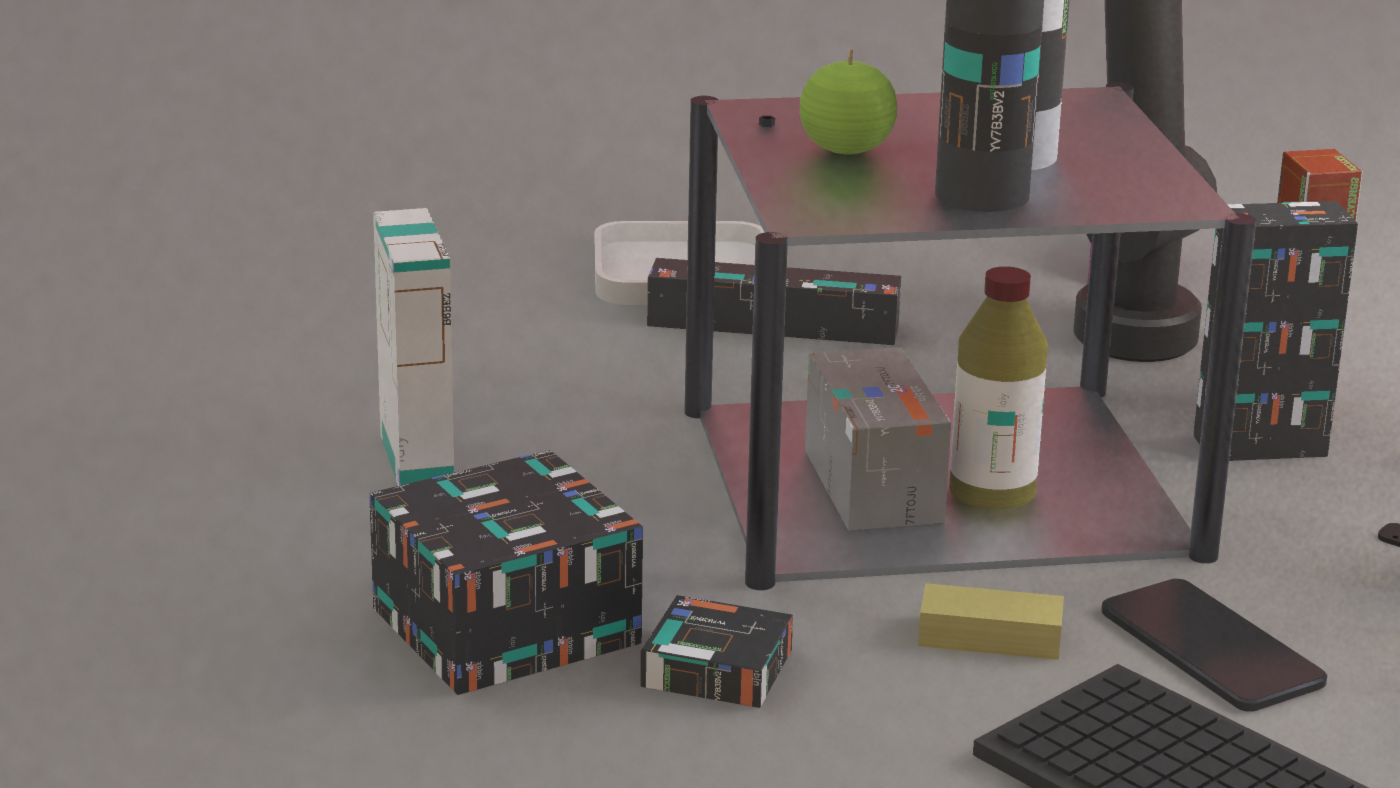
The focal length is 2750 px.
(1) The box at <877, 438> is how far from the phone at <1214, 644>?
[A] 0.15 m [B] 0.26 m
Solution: [B] 0.26 m
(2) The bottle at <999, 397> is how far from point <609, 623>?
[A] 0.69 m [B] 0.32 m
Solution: [B] 0.32 m
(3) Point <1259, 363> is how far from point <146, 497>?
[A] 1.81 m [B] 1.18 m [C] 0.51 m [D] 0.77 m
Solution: [D] 0.77 m
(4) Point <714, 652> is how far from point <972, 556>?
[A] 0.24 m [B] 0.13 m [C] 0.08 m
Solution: [A] 0.24 m
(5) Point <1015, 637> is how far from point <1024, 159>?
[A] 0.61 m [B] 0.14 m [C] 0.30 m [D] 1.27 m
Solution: [C] 0.30 m
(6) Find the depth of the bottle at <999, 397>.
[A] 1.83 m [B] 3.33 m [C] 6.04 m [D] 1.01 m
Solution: [A] 1.83 m
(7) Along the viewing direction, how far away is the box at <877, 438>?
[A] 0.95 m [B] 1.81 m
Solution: [B] 1.81 m
